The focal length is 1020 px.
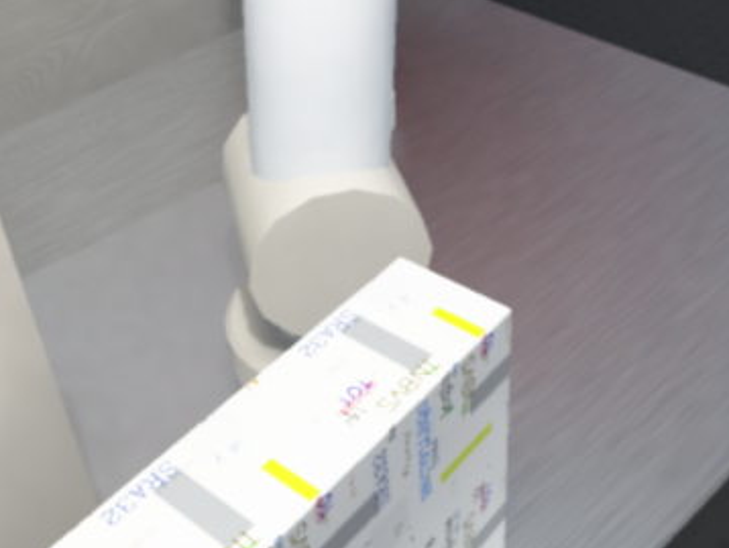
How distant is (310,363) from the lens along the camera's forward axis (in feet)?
1.29

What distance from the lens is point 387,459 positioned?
37.4 centimetres

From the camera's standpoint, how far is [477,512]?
46.4 cm

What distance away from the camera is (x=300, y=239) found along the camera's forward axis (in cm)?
50.9

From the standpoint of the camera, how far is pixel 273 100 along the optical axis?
0.49 m
